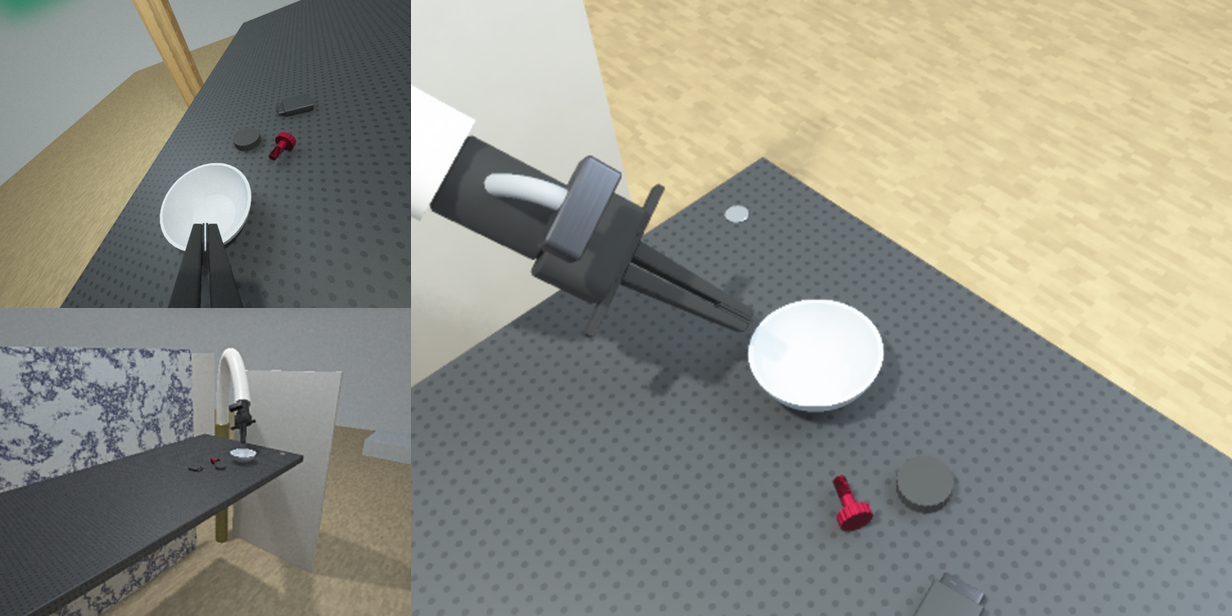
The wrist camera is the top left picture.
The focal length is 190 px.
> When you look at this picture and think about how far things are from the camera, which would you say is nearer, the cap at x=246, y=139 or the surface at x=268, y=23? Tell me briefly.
Going with the cap at x=246, y=139.
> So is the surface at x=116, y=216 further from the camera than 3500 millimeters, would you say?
no
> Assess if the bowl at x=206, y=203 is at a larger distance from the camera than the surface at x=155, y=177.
no
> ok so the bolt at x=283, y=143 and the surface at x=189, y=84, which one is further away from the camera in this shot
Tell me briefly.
The surface at x=189, y=84 is further away.
